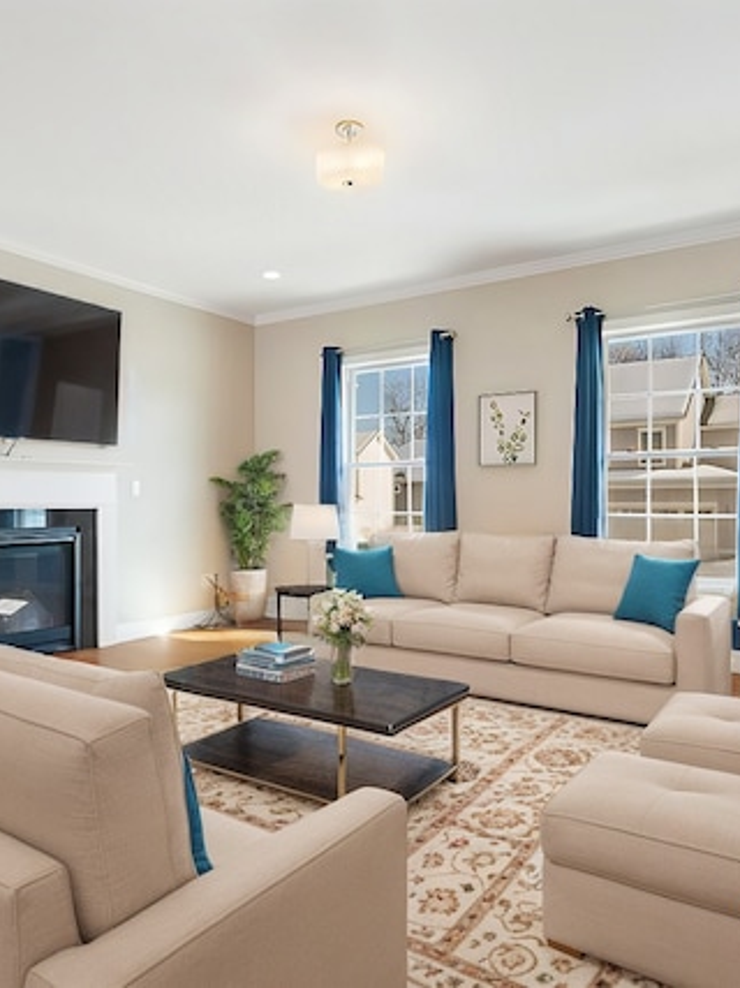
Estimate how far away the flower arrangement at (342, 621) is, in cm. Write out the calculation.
Edges: (311, 619), (373, 619)
Real size ~ 25.6 cm
Apparent size = 373 - 311 = 62 px
Focal length ~ 750 px
Distance from the camera = focal length * real size / apparent size = 750 * 25.6 / 62 = 309.7 cm
